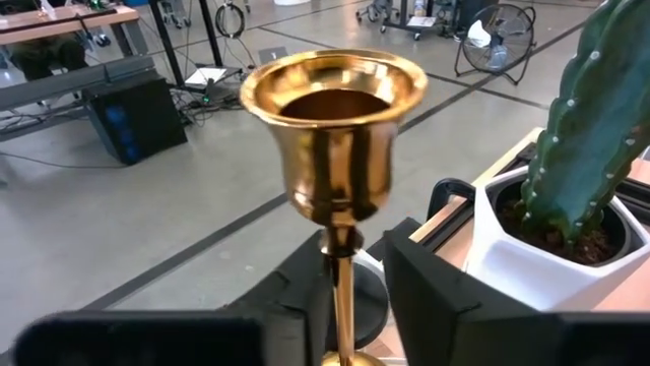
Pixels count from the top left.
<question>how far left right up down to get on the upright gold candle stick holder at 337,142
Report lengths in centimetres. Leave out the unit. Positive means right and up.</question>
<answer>[-0.8, 4.1]</answer>
